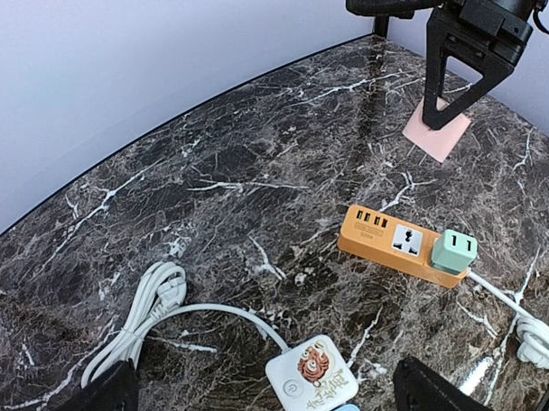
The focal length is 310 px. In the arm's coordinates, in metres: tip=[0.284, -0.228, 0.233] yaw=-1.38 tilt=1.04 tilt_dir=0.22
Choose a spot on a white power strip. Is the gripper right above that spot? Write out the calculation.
White power strip: pixel (312, 376)
Where the gripper would land: (280, 396)
Error right in the image ≈ 0.024 m
Error up in the image ≈ 0.015 m
Image right, in the arm's axes = (cos(yaw), sin(yaw)) = (cos(-1.38), sin(-1.38)) = (0.190, -0.982)
Image up, in the arm's axes = (-sin(yaw), cos(yaw)) = (0.982, 0.190)
Move = error right * image right + error up * image up = 0.024 * (0.190, -0.982) + 0.015 * (0.982, 0.190) = (0.019, -0.021) m
Target = tip + move = (0.284, -0.228) + (0.019, -0.021) = (0.303, -0.249) m
Length of the move = sqrt(0.019^2 + (-0.021)^2) = 0.028 m
Lined up (within 0.02 m)? 0.028 >= 0.02, so no
